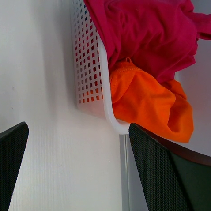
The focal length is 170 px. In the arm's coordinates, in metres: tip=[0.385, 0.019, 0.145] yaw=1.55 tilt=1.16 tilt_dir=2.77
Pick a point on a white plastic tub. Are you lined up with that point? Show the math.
White plastic tub: pixel (88, 58)
Going straight down, the gripper lands at: (22, 128)
Gap right in the picture ≈ 0.073 m
Gap up in the picture ≈ 0.109 m
Picture right, in the arm's axes = (cos(yaw), sin(yaw)) = (cos(1.55), sin(1.55)) = (0.021, 1.000)
Picture up, in the arm's axes = (-sin(yaw), cos(yaw)) = (-1.000, 0.021)
Move = gap right * picture right + gap up * picture up = 0.073 * (0.021, 1.000) + 0.109 * (-1.000, 0.021) = (-0.107, 0.075) m
Target = tip + move = (0.385, 0.019) + (-0.107, 0.075) = (0.278, 0.094) m
Length of the move = sqrt((-0.107)^2 + 0.075^2) = 0.131 m
Lined up (within 0.02 m)? 0.131 >= 0.02, so no
